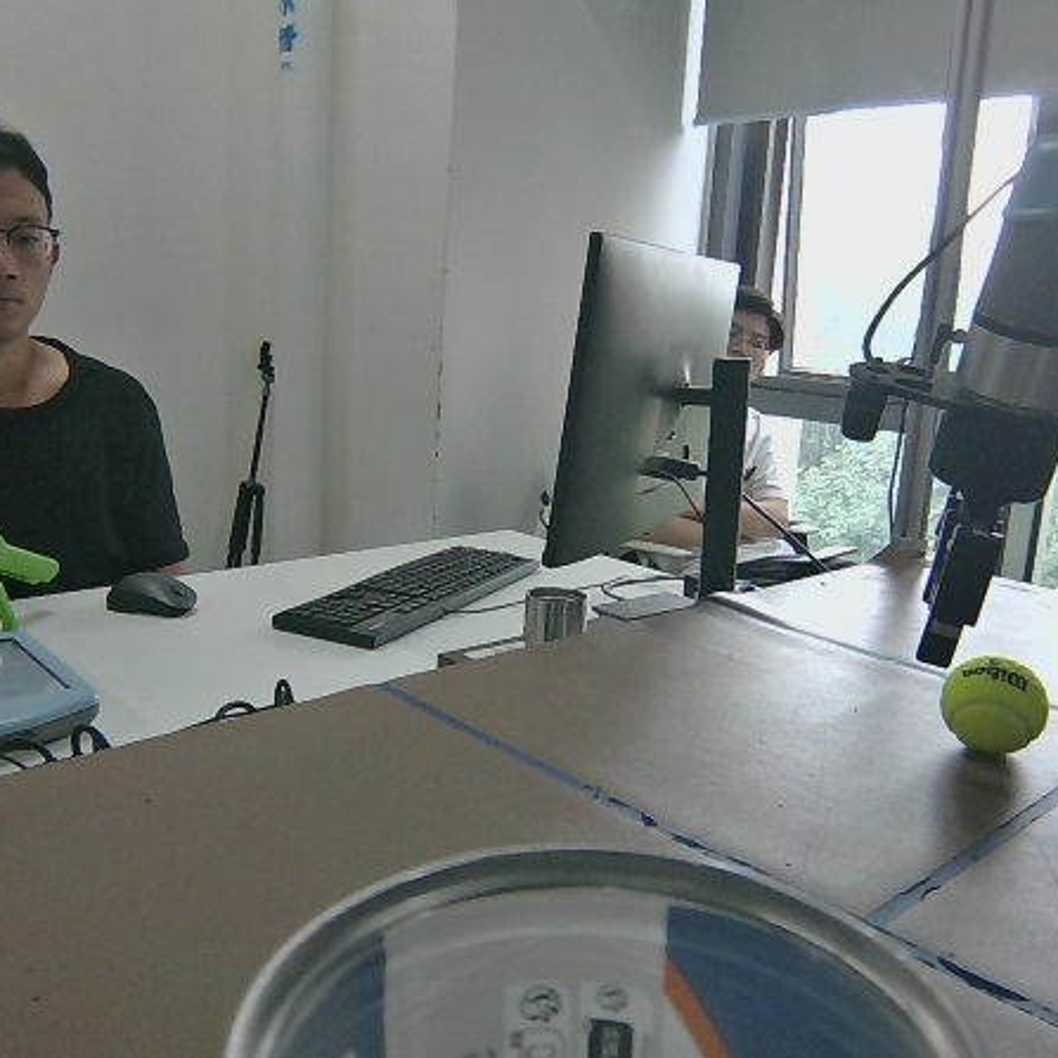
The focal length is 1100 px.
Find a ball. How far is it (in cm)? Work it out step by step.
Pixel: (992, 701)
Edge pixels: (994, 656), (994, 753)
Span in the image = 753 - 656 = 97 px
True span ≈ 6.5 cm
Distance from the camera = focal length · true span / span in the image = 1100 · 6.5 / 97 = 73.7 cm
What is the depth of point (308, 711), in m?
0.764
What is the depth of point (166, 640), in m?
1.171
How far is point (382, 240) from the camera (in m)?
2.342
